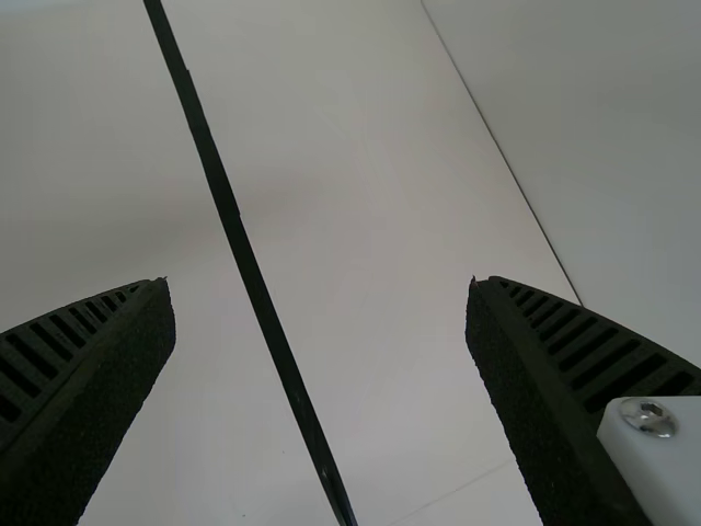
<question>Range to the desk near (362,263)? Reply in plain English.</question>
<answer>Close to 42.8 cm.</answer>
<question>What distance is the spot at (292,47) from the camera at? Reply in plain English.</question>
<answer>Around 48.9 cm.</answer>
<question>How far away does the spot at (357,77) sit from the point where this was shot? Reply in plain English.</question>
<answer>Somewhere near 49.2 cm.</answer>
